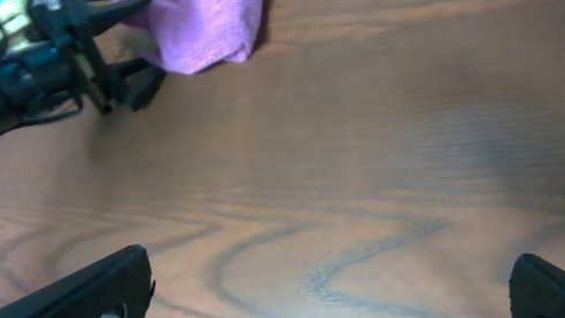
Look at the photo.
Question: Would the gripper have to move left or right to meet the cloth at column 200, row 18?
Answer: Left.

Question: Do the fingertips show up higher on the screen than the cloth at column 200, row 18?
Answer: No.

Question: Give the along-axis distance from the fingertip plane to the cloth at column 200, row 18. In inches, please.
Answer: Roughly 13.3 inches.

